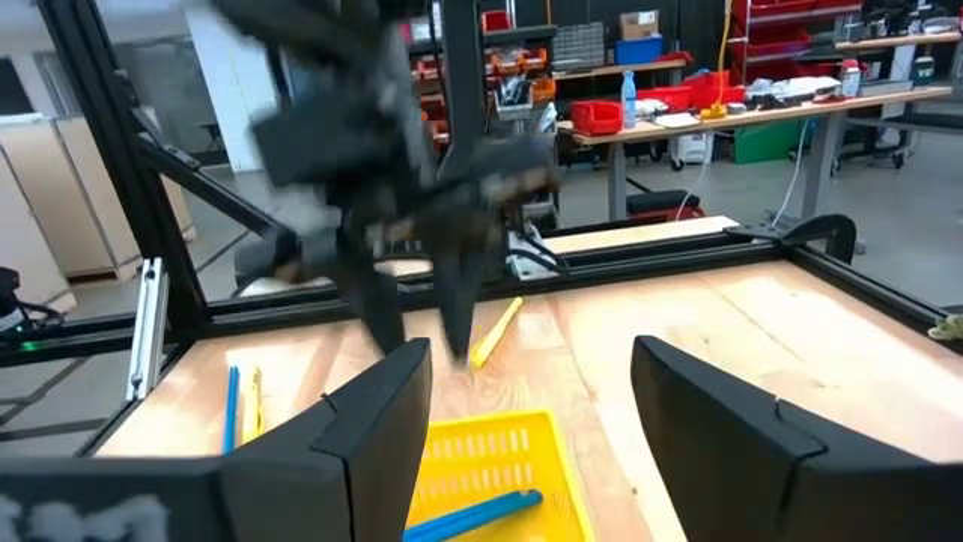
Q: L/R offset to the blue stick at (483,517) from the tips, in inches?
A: left 0.4 inches
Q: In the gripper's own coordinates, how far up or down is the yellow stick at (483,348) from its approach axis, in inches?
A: down 7.2 inches
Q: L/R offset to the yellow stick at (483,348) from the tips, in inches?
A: left 0.4 inches
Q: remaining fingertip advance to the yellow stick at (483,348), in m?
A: 0.326 meters
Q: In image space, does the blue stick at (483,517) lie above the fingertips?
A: no
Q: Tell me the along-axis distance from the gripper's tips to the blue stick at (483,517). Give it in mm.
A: 115 millimeters
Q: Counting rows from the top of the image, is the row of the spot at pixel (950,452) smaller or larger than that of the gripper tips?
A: larger
